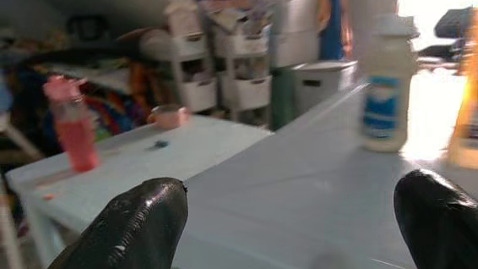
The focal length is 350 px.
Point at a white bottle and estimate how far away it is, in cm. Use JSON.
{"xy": [391, 63], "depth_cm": 35.6}
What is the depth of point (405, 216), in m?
0.10
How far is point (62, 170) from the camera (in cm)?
103.9
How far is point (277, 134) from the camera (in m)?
0.48
